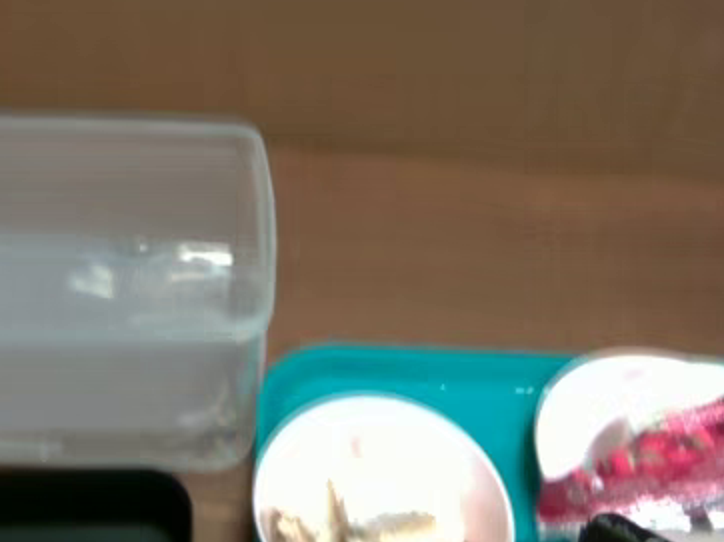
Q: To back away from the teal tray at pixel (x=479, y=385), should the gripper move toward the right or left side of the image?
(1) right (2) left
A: 2
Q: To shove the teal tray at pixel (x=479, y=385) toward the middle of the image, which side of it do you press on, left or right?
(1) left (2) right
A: 2
